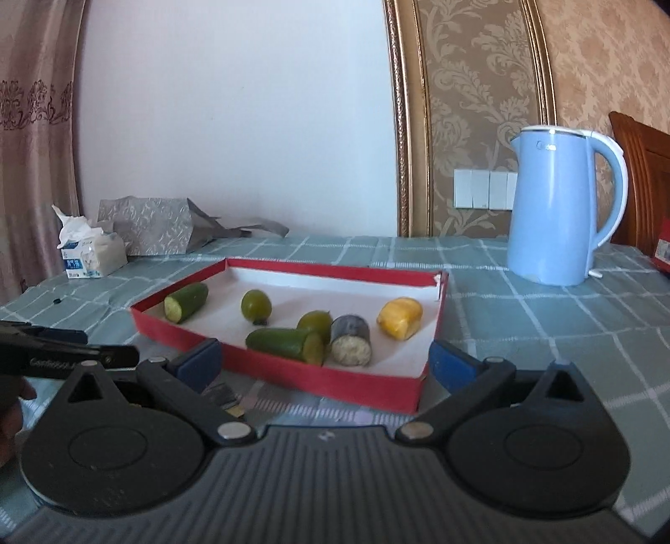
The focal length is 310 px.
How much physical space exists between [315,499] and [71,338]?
11.65 inches

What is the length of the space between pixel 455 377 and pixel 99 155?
1.34m

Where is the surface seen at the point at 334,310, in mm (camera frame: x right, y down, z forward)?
(11, 51, 349)

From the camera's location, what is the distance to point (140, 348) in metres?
0.29

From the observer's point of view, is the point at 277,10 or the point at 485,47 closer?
the point at 485,47

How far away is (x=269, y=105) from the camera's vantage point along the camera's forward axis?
764mm

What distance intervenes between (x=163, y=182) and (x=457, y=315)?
0.95 metres

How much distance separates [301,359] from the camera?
23.5 centimetres

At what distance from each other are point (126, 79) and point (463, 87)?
1.10m

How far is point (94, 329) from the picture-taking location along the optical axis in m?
0.32

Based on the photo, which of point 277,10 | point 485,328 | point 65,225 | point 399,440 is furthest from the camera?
point 277,10

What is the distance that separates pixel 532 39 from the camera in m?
0.48

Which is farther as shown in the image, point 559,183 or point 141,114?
point 141,114

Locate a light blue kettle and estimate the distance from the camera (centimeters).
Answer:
(561,209), 34.6 centimeters

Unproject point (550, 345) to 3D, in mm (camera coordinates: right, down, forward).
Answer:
(224, 80, 242)

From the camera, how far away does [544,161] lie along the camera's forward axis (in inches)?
13.79

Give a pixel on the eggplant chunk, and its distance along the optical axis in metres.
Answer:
[352,345], 0.244 metres

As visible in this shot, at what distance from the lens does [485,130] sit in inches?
23.45

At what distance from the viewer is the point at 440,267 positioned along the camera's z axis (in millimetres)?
465
